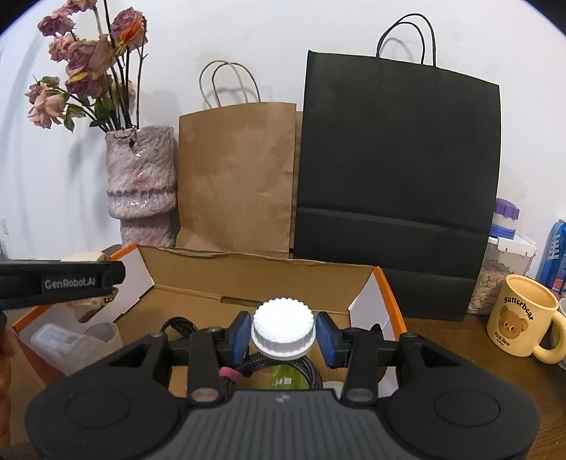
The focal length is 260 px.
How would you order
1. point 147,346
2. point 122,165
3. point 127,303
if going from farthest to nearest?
1. point 122,165
2. point 127,303
3. point 147,346

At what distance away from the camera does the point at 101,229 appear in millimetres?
565

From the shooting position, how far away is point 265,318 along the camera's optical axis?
143mm

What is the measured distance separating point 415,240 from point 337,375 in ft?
0.594

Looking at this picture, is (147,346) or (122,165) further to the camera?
(122,165)

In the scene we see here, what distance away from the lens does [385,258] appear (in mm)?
307

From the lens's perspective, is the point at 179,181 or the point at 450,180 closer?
the point at 450,180

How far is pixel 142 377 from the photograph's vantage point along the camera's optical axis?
0.058 meters

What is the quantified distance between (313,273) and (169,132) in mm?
324

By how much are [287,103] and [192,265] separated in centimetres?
26.0

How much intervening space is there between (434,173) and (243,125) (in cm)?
26.3

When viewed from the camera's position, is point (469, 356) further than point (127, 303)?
No

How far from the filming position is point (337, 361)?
9.5cm

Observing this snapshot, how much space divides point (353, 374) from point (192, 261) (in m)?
0.302

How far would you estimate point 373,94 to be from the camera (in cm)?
24.8

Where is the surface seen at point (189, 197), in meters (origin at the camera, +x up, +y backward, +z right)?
(0.096, -0.409, -0.157)

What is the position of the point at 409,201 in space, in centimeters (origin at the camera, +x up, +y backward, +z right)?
(6.4, -27.8, 14.6)

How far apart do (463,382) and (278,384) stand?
0.511 ft

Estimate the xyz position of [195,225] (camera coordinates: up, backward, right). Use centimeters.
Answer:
(5.0, -41.9, -14.6)

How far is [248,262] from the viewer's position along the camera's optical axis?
32.0 cm

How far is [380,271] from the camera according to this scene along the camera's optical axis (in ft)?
0.916

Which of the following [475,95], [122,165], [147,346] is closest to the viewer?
[147,346]

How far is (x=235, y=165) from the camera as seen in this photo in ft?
1.180
